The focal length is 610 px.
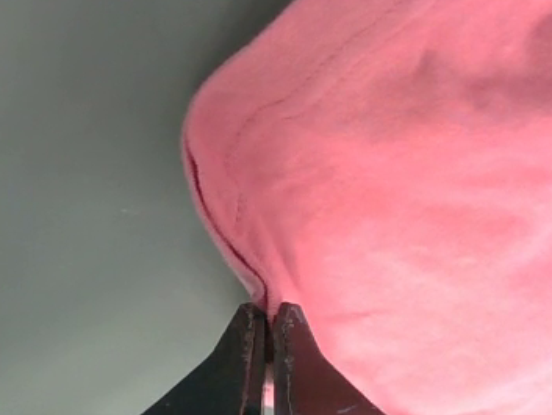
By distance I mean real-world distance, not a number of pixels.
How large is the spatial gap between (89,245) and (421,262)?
9.5 centimetres

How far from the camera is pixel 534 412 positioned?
225mm

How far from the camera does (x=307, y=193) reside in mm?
162

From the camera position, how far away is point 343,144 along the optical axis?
0.154 meters

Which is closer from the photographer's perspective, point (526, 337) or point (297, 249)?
point (297, 249)

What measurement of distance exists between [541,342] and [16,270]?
0.168m

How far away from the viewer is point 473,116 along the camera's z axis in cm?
15.1

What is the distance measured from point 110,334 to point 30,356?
0.026 metres

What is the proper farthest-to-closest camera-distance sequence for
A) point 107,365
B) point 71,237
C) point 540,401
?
point 540,401, point 107,365, point 71,237

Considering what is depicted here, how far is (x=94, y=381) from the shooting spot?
0.201m

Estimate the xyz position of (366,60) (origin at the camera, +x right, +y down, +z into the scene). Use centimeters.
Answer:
(2.1, -3.4, 14.2)

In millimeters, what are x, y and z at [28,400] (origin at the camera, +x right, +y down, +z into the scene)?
(-83, 65, 200)

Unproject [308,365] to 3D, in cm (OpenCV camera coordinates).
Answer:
(0.6, 2.7, 10.2)

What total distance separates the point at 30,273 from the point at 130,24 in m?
0.077

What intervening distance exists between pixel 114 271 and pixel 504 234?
114 mm

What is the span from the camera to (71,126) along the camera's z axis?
0.494ft

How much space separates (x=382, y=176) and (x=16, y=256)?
10.3 cm

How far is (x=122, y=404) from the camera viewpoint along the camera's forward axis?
0.211 m

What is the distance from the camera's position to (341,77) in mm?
145

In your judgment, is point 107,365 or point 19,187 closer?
point 19,187

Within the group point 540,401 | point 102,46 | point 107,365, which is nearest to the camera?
point 102,46

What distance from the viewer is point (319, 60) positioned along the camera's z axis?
0.468 feet

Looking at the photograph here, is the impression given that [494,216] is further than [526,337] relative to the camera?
No
